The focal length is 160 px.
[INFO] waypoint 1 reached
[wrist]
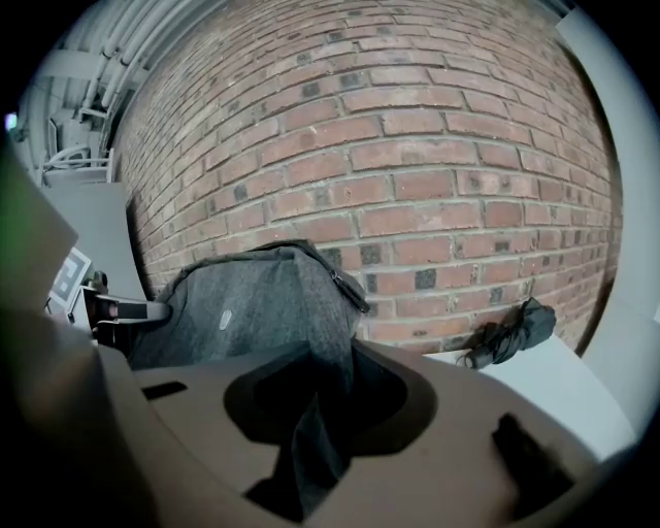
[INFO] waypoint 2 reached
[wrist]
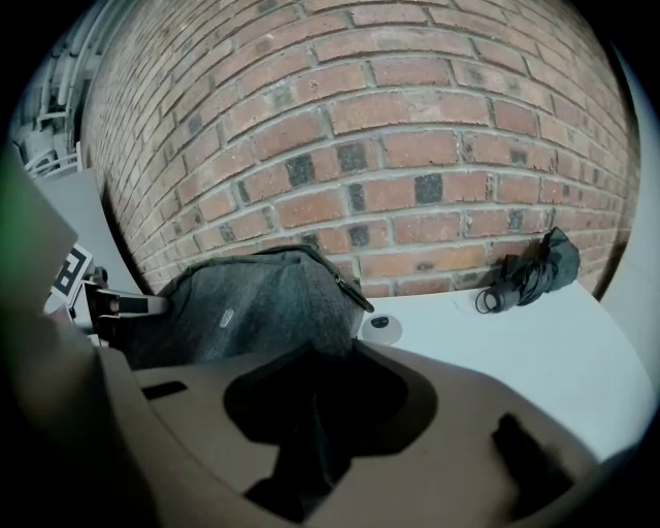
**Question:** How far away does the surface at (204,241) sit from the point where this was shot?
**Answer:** 0.310 meters.

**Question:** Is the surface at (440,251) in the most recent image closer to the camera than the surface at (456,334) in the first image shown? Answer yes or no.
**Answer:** Yes.

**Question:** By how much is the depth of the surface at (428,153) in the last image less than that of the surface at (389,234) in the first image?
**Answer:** 0.102 meters.

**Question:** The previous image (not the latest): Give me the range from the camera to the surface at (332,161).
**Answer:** 0.252 meters.

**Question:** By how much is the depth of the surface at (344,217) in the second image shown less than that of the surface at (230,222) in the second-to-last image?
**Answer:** 0.096 meters.

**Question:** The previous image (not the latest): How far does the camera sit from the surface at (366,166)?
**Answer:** 0.243 meters.

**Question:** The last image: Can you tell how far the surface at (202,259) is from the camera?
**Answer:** 0.342 meters.

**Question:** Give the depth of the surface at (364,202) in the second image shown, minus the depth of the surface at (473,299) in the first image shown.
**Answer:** -0.043 meters.

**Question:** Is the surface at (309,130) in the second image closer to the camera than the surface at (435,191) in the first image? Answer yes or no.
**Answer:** Yes.

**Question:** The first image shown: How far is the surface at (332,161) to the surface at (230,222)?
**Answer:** 0.271 meters.

